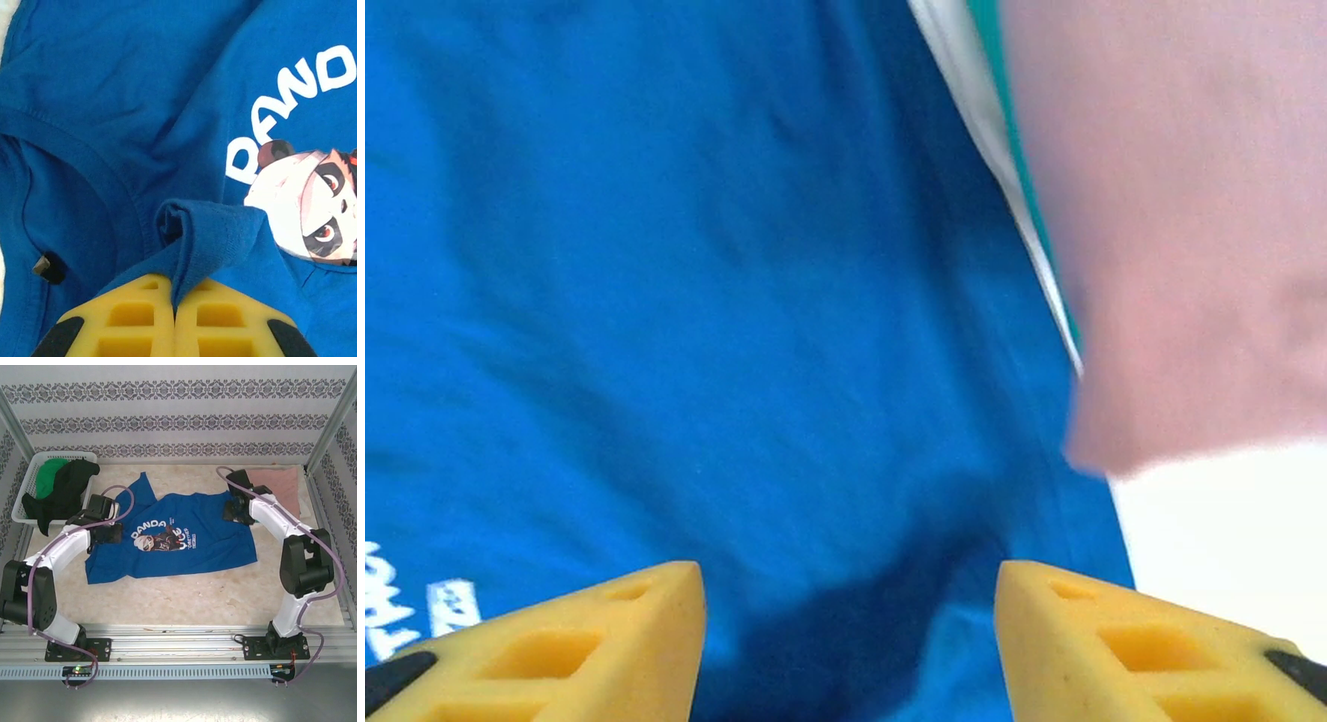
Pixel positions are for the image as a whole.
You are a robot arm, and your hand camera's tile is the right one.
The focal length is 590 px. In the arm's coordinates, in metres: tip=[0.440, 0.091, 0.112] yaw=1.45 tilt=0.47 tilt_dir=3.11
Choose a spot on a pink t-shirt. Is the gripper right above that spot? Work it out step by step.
Pink t-shirt: pixel (1177, 226)
Spot straight below the gripper: (861, 484)
Error right in the picture ≈ 0.061 m
Error up in the picture ≈ 0.062 m
Picture right, in the arm's axes = (cos(yaw), sin(yaw)) = (cos(1.45), sin(1.45)) = (0.121, 0.993)
Picture up, in the arm's axes = (-sin(yaw), cos(yaw)) = (-0.993, 0.121)
Move = error right × picture right + error up × picture up = 0.061 × (0.121, 0.993) + 0.062 × (-0.993, 0.121) = (-0.054, 0.068) m
New position = tip + move = (0.440, 0.091) + (-0.054, 0.068) = (0.386, 0.159) m
Length of the move = √((-0.054)² + 0.068²) = 0.087 m
Lined up (within 0.02 m)? 0.087 ≥ 0.02, so no
